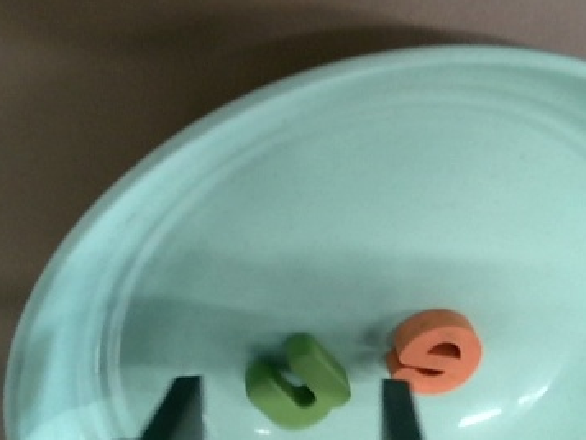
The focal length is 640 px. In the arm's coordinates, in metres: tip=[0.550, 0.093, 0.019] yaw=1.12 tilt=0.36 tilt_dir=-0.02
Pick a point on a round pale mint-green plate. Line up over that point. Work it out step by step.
Round pale mint-green plate: at (524, 189)
Where the gripper would land: (290, 379)
Offset right in the image ~ 0.064 m
Offset up in the image ~ 0.052 m
Image right, in the arm's axes = (cos(yaw), sin(yaw)) = (cos(1.12), sin(1.12)) = (0.436, 0.900)
Image up, in the arm's axes = (-sin(yaw), cos(yaw)) = (-0.900, 0.436)
Move = offset right * image right + offset up * image up = 0.064 * (0.436, 0.900) + 0.052 * (-0.900, 0.436) = (-0.019, 0.080) m
New position = tip + move = (0.550, 0.093) + (-0.019, 0.080) = (0.531, 0.173) m
Distance to move = sqrt((-0.019)**2 + 0.080**2) = 0.082 m
Already lined up (within 0.02 m)? 0.082 >= 0.02, so no
